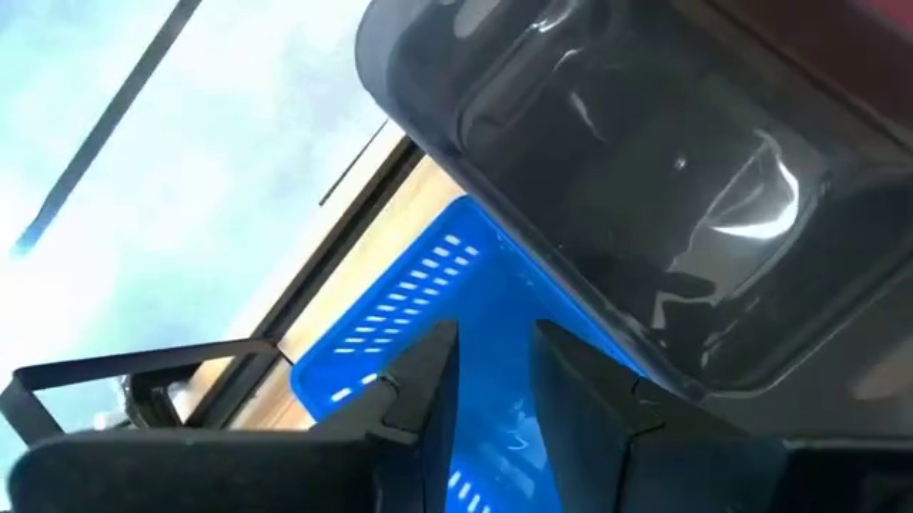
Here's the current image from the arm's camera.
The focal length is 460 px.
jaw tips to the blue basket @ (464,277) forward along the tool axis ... 0.12 m
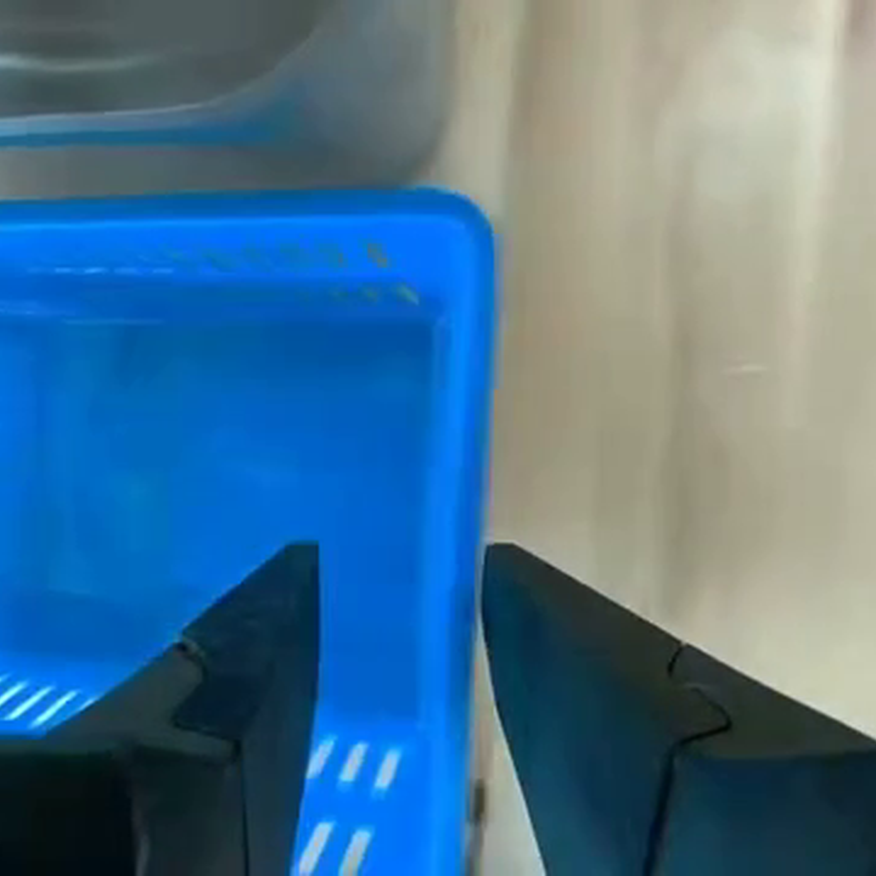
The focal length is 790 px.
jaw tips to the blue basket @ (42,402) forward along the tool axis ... 0.13 m
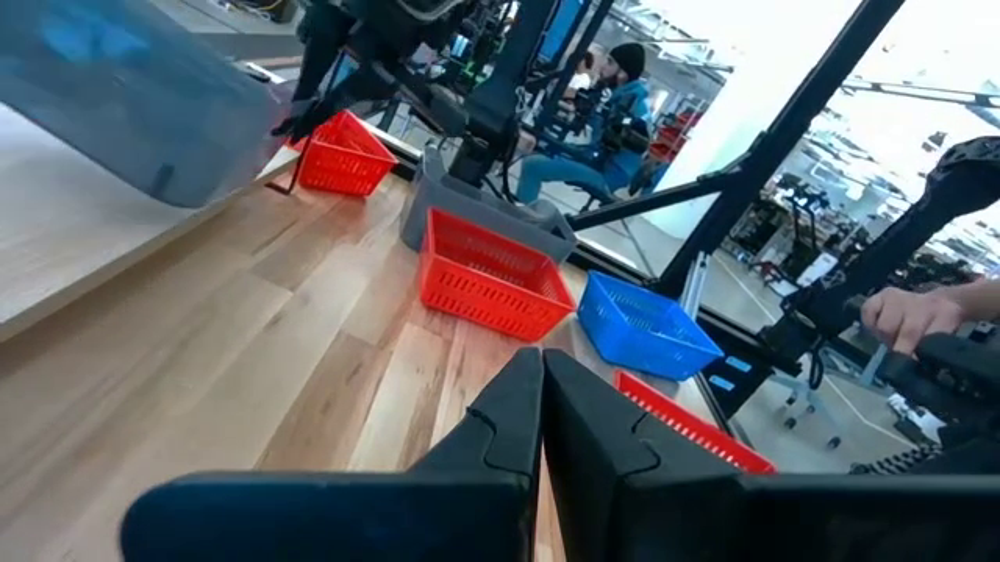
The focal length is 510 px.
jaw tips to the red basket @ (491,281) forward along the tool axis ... 0.33 m
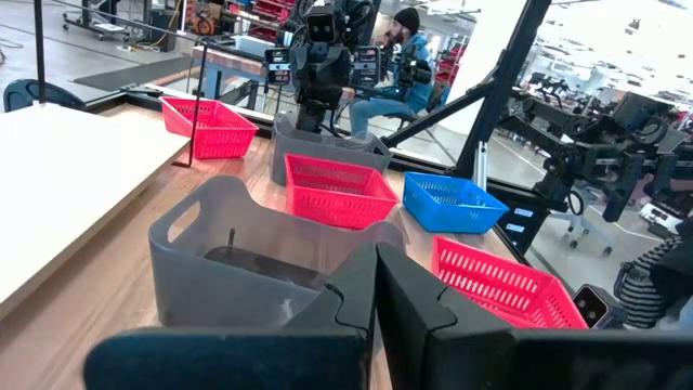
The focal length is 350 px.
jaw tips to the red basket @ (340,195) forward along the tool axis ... 0.33 m
